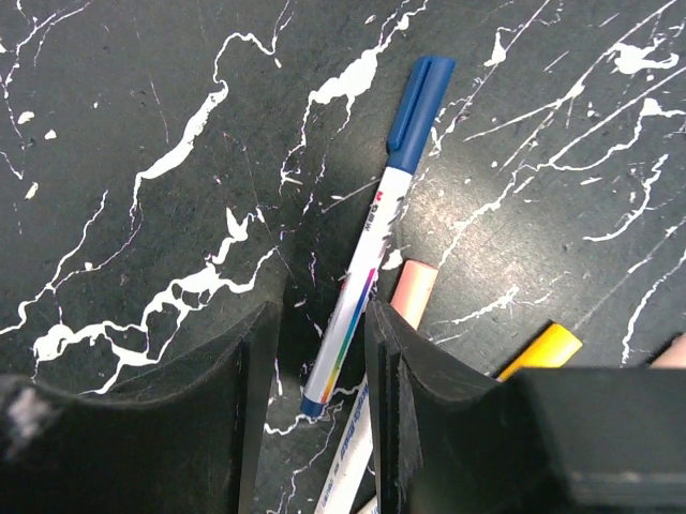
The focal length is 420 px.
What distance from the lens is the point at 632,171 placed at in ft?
0.496

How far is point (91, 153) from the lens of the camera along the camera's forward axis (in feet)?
0.537

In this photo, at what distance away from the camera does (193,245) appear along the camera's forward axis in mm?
166

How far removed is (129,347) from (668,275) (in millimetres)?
213

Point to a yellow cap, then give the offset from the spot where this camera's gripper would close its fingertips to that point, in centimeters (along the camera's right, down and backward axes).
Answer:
(542,351), offset (8.2, 1.7, -0.6)

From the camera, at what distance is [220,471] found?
7.5 cm

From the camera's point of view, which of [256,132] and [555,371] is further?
[256,132]

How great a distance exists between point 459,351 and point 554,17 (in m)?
0.126

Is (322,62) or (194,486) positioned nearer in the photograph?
(194,486)

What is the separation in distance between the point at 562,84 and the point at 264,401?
14.7 cm

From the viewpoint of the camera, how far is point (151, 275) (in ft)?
0.554

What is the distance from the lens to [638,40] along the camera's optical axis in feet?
0.476

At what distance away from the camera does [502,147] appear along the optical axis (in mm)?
153

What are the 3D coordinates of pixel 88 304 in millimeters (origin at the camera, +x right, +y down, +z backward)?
(-105, 18, -173)

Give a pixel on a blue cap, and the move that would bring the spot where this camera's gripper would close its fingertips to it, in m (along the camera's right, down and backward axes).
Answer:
(421, 99), offset (0.035, -0.072, 0.006)

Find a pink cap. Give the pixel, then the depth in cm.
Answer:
(413, 287), 15.5 cm

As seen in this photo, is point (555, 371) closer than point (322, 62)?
Yes

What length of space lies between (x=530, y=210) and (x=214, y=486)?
0.136 meters

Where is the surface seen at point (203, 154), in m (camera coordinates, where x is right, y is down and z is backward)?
(-0.054, -0.041, -0.161)

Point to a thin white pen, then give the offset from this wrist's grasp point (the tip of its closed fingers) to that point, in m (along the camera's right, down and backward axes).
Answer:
(359, 278), offset (0.014, -0.010, -0.005)

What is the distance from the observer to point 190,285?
168mm
